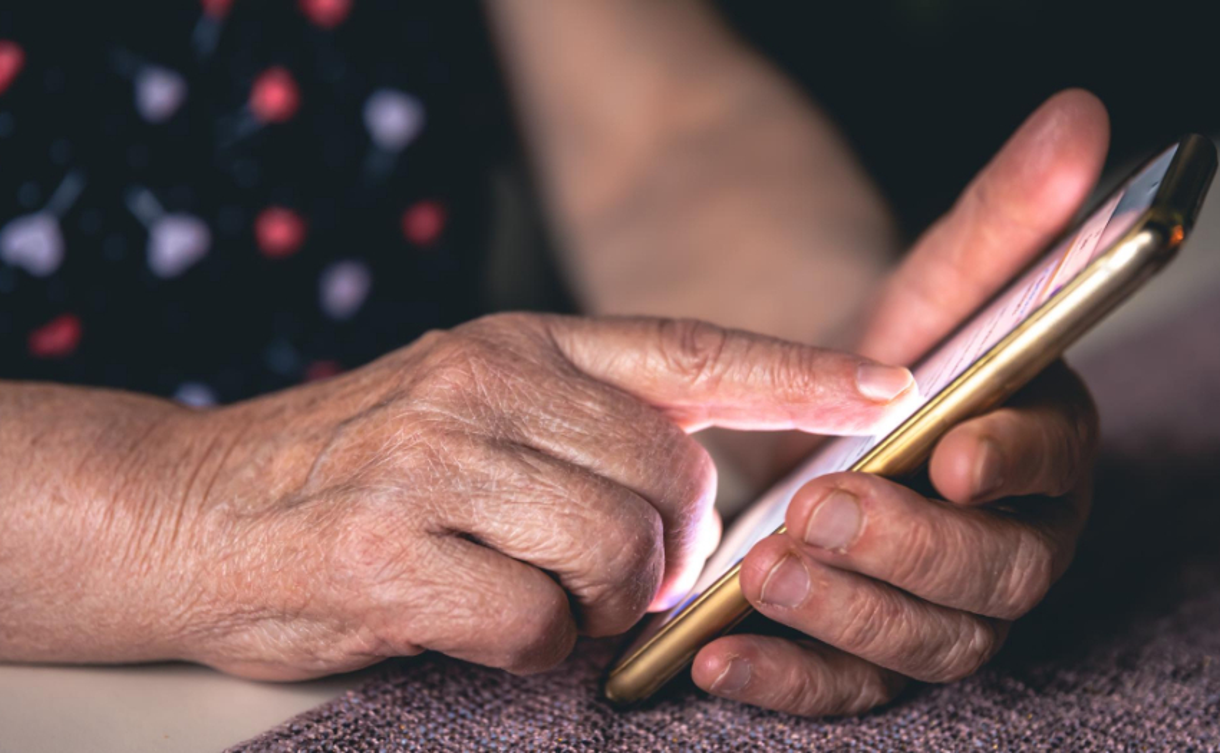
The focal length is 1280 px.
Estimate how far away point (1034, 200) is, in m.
0.28
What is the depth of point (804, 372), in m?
0.25
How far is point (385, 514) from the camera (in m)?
0.23
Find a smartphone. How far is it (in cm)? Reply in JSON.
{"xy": [956, 385], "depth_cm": 21.8}
